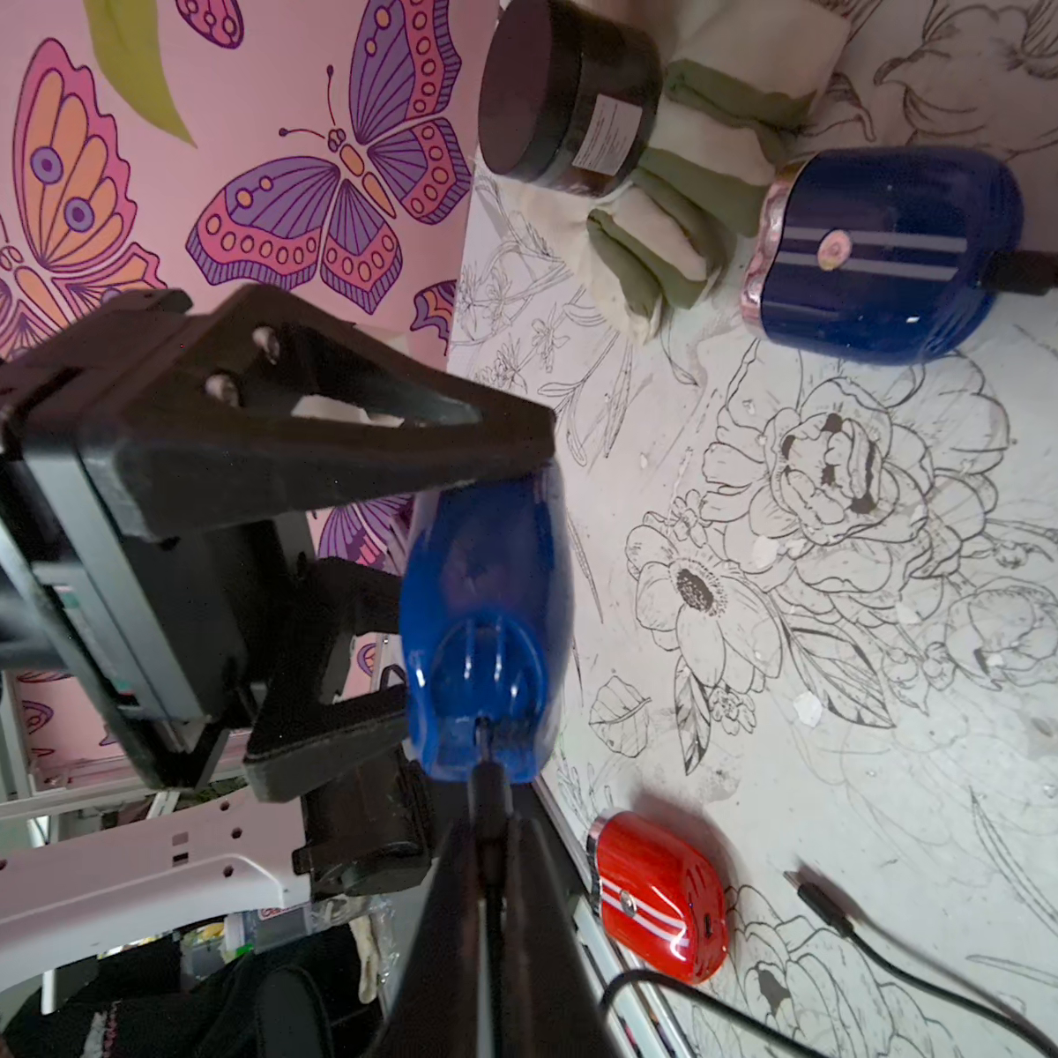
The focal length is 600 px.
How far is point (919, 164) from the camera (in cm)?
16.1
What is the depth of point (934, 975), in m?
0.19
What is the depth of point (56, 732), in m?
0.65
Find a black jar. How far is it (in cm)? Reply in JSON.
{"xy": [571, 78], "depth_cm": 25.2}
